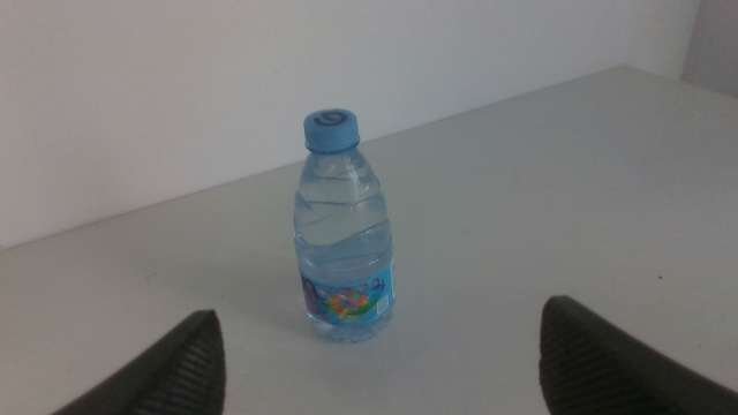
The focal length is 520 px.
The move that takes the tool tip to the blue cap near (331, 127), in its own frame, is 2 cm to the left, 1 cm up and 19 cm forward.
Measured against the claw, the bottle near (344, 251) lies left.
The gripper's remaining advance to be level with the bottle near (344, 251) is 20 cm.
